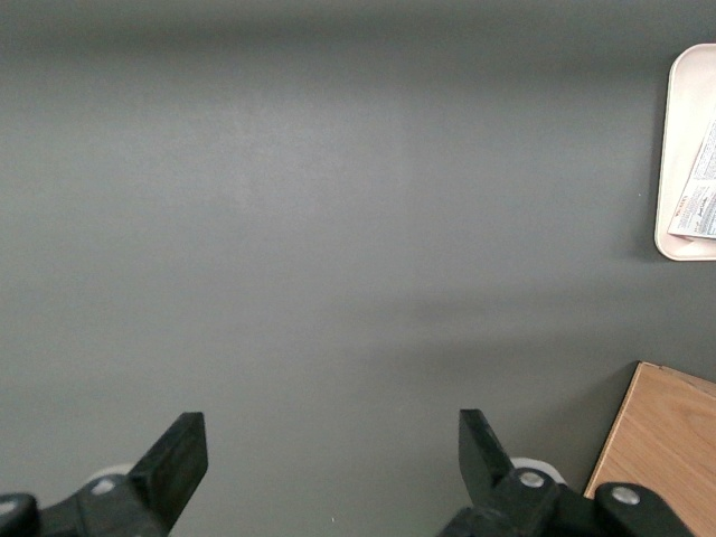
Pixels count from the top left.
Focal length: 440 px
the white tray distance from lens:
532 millimetres.
